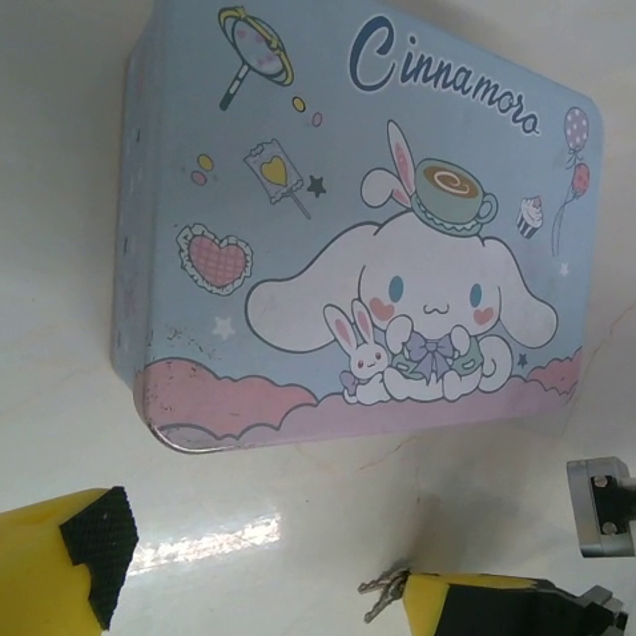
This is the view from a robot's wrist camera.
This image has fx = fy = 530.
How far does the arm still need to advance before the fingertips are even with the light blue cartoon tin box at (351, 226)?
80 mm
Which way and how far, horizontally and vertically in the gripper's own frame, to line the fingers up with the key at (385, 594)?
right by 1 mm; down by 175 mm
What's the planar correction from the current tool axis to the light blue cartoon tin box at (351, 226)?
left by 10 mm; up by 30 mm
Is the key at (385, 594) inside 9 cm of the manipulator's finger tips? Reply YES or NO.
NO
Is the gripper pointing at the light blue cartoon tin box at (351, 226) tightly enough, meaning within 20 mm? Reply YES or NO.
NO
